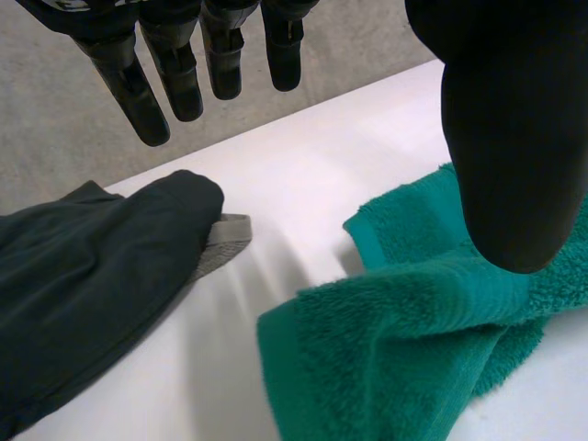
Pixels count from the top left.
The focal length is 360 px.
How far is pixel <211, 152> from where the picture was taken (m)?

~0.594 m

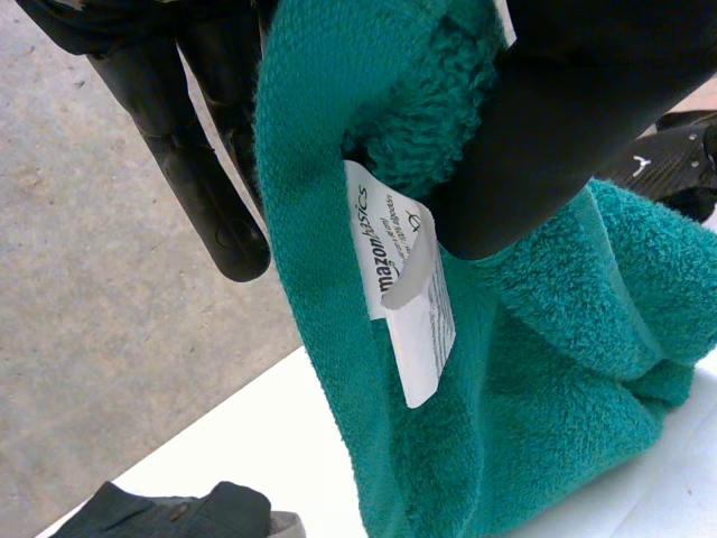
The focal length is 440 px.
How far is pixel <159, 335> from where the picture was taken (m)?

~0.653 m

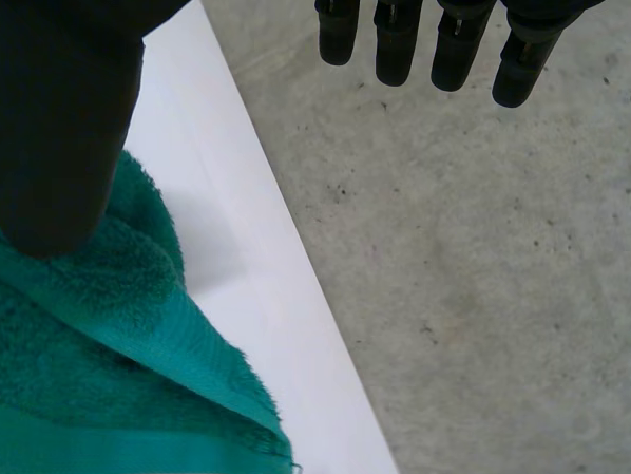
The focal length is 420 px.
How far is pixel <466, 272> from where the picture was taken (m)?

~0.498 m

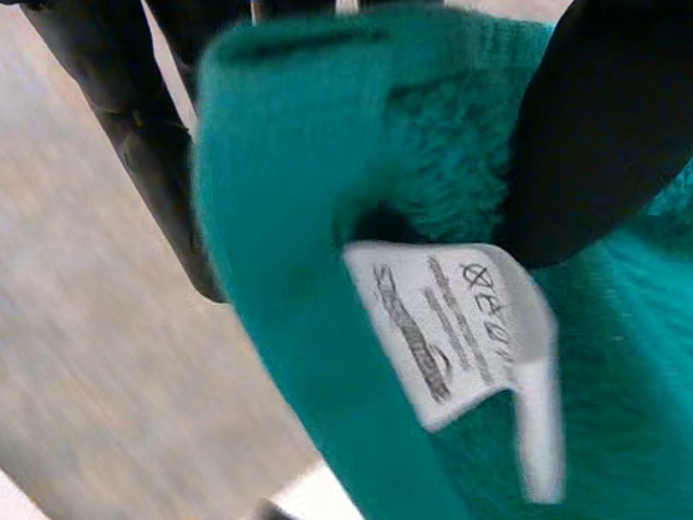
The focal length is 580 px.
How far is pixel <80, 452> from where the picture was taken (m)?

~0.581 m

